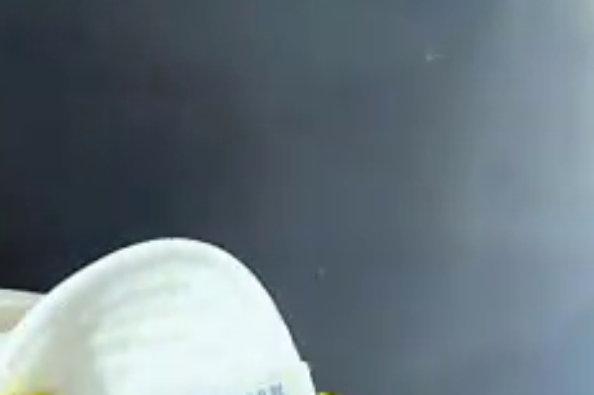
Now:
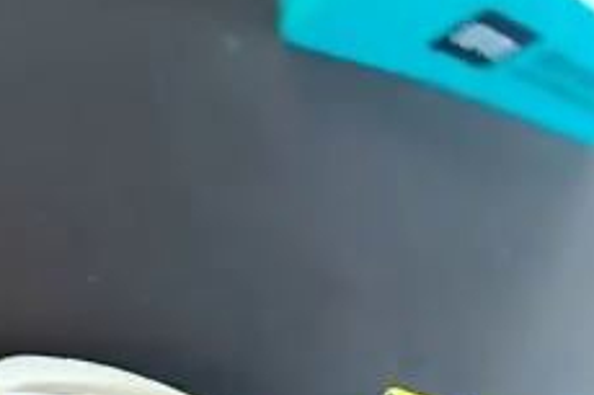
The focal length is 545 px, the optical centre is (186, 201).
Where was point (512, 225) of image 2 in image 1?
[439, 31]
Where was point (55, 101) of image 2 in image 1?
out of view
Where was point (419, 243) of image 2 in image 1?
[342, 56]
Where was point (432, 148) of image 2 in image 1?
out of view
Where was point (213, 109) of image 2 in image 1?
out of view
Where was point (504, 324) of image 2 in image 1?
[454, 143]
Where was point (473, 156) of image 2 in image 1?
out of view
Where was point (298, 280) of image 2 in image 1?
[203, 116]
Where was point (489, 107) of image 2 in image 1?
out of view
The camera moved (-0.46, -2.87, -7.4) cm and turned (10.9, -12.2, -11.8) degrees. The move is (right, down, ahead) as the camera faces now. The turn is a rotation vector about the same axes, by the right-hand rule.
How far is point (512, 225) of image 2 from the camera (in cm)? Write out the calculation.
Match in image 1: (439, 31)
Lens distortion: too large to triangulate
Depth by eye ~ 35.2 cm
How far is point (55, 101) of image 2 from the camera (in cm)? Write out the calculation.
Match in image 1: out of view, so can't triangulate
Depth by eye ~ 26.5 cm
